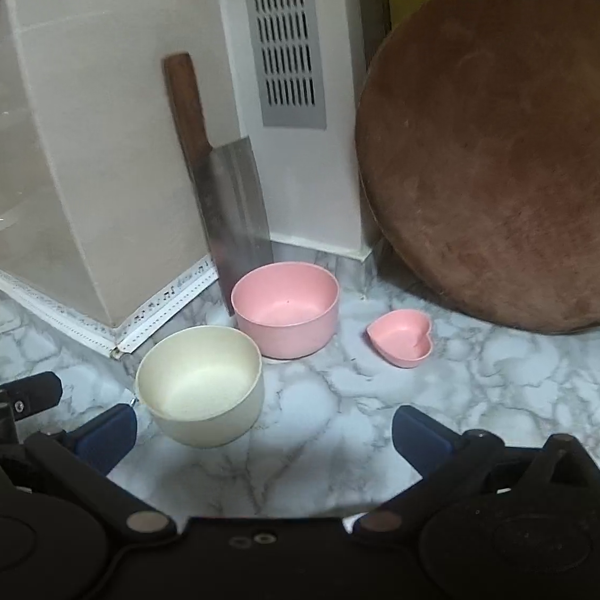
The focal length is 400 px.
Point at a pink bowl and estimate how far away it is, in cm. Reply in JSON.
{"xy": [285, 311], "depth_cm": 46.2}
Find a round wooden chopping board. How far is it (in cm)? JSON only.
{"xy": [525, 150], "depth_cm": 27.3}
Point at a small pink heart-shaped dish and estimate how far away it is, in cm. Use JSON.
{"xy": [399, 336], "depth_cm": 40.7}
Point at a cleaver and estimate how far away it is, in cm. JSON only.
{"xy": [230, 204], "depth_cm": 42.8}
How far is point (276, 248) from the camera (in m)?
0.509
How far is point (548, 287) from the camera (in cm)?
33.9
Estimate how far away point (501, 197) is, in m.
0.313
